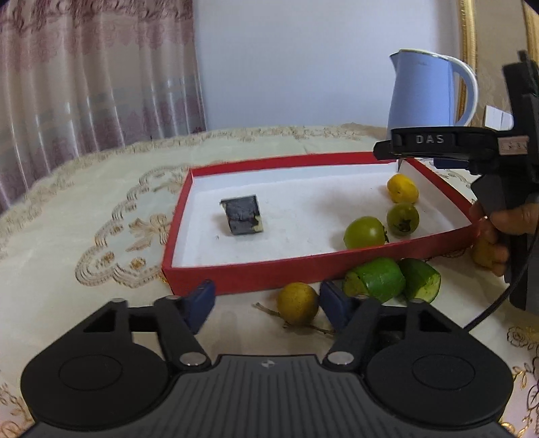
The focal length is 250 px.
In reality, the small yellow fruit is 1.1 inches wide.
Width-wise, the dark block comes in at 1.2 inches.
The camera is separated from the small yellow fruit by 5.9 inches.
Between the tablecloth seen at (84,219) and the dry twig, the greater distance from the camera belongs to the tablecloth.
